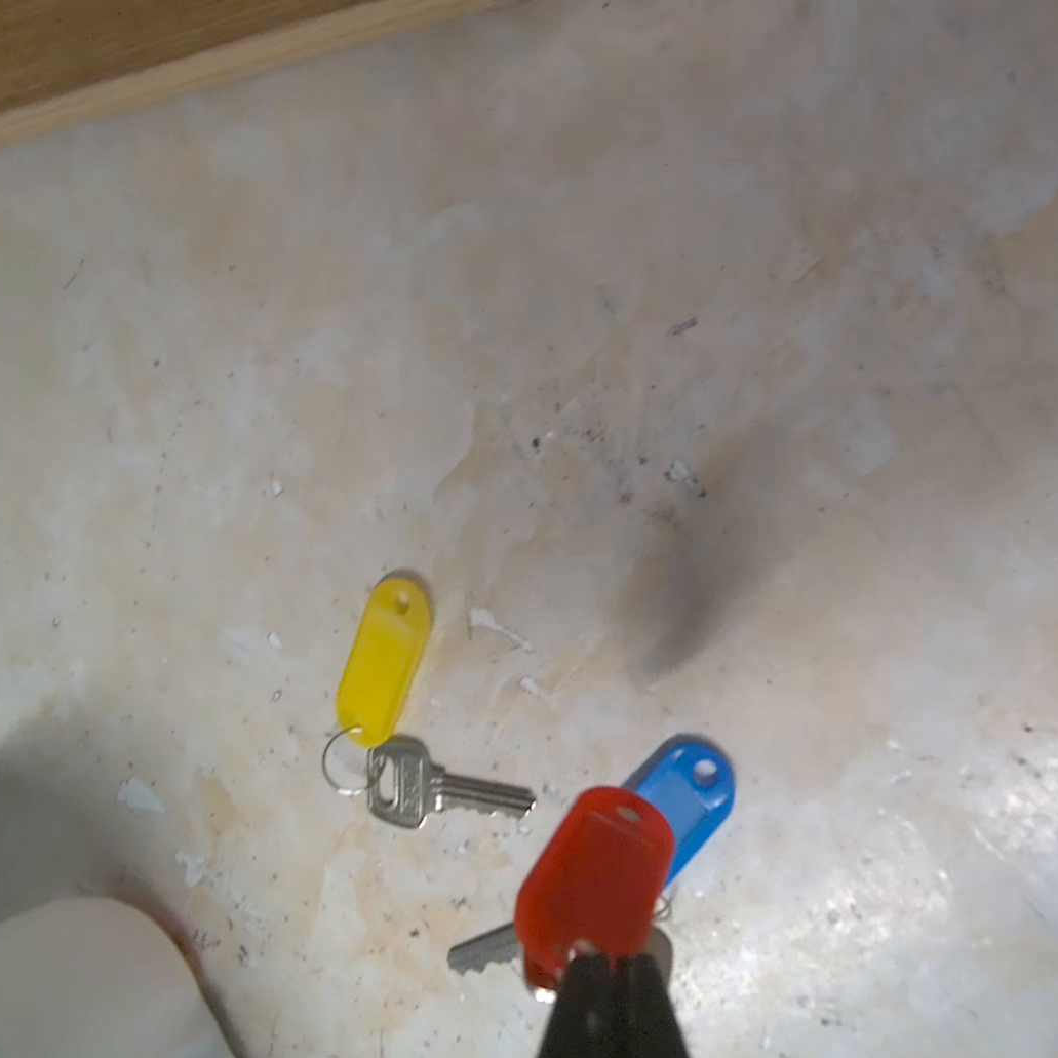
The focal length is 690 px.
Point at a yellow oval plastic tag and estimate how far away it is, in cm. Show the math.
Position in the image: (393, 630)
Edge pixels: (356, 742), (412, 578)
Span in the image = √((412 − 356)² + (742 − 578)²) = 173 px
Real span ≈ 4.9 cm
Distance from the camera = focal length × real span ÷ span in the image = 690 × 4.9 ÷ 173 = 19.5 cm
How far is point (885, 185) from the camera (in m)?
0.156
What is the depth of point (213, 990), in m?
0.234
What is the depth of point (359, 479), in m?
0.199
